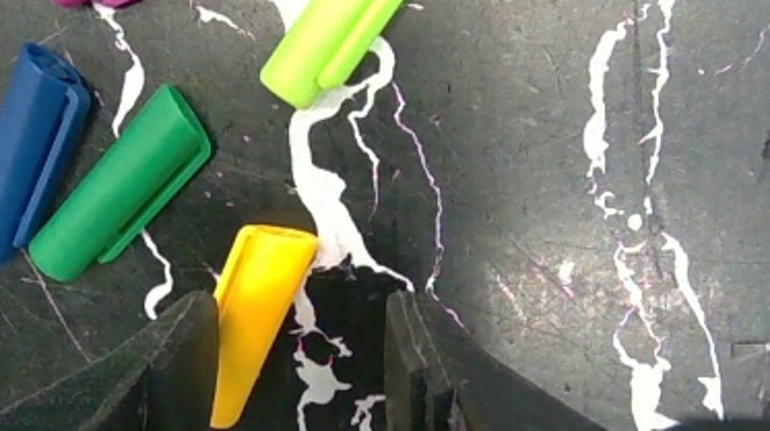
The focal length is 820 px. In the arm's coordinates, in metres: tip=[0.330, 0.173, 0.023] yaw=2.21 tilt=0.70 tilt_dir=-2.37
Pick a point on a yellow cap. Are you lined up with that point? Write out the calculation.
Yellow cap: pixel (267, 269)
Where the gripper would land, going straight down: (303, 300)
Error right in the image ≈ -0.005 m
Error up in the image ≈ 0.008 m
Image right, in the arm's axes = (cos(yaw), sin(yaw)) = (cos(2.21), sin(2.21)) = (-0.597, 0.803)
Image up, in the arm's axes = (-sin(yaw), cos(yaw)) = (-0.803, -0.597)
Move = error right · image right + error up · image up = -0.005 · (-0.597, 0.803) + 0.008 · (-0.803, -0.597) = (-0.003, -0.009) m
Target = tip + move = (0.330, 0.173) + (-0.003, -0.009) = (0.327, 0.164) m
Distance to move = √((-0.003)² + (-0.009)²) = 0.009 m
Lined up (within 0.02 m)? 0.009 < 0.02, so yes
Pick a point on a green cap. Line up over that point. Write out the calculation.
Green cap: pixel (162, 147)
Where the gripper would land, going straight down: (303, 300)
Error right in the image ≈ -0.024 m
Error up in the image ≈ 0.029 m
Image right, in the arm's axes = (cos(yaw), sin(yaw)) = (cos(2.21), sin(2.21)) = (-0.597, 0.803)
Image up, in the arm's axes = (-sin(yaw), cos(yaw)) = (-0.803, -0.597)
Move = error right · image right + error up · image up = -0.024 · (-0.597, 0.803) + 0.029 · (-0.803, -0.597) = (-0.009, -0.037) m
Target = tip + move = (0.330, 0.173) + (-0.009, -0.037) = (0.321, 0.136) m
Distance to move = √((-0.009)² + (-0.037)²) = 0.038 m
Lined up before the move (within 0.02 m)? 0.038 ≥ 0.02, so no
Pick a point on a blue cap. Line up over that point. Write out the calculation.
Blue cap: pixel (46, 104)
Where the gripper would land, going straight down: (303, 300)
Error right in the image ≈ -0.045 m
Error up in the image ≈ 0.037 m
Image right, in the arm's axes = (cos(yaw), sin(yaw)) = (cos(2.21), sin(2.21)) = (-0.597, 0.803)
Image up, in the arm's axes = (-sin(yaw), cos(yaw)) = (-0.803, -0.597)
Move = error right · image right + error up · image up = -0.045 · (-0.597, 0.803) + 0.037 · (-0.803, -0.597) = (-0.003, -0.058) m
Target = tip + move = (0.330, 0.173) + (-0.003, -0.058) = (0.327, 0.115) m
Distance to move = √((-0.003)² + (-0.058)²) = 0.058 m
Lined up before the move (within 0.02 m)? 0.058 ≥ 0.02, so no
